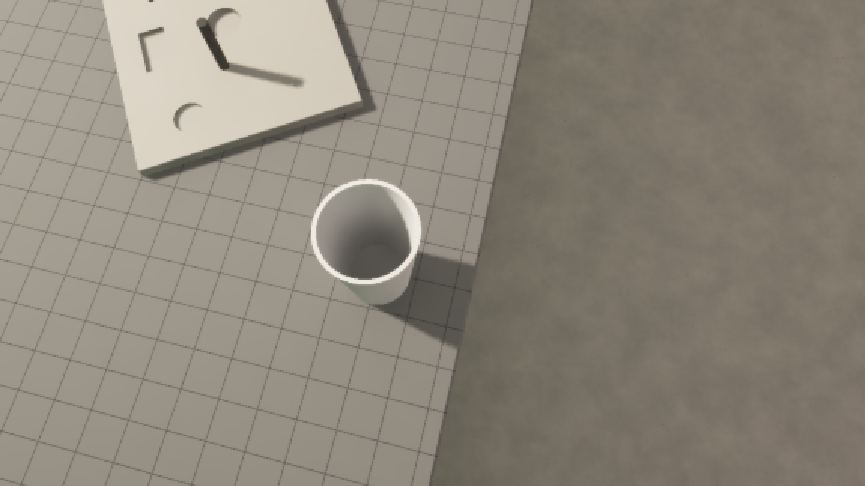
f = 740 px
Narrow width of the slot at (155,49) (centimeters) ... 2 centimetres
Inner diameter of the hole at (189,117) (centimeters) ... 3 centimetres
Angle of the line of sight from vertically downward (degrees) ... 17 degrees
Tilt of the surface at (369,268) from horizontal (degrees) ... 0 degrees
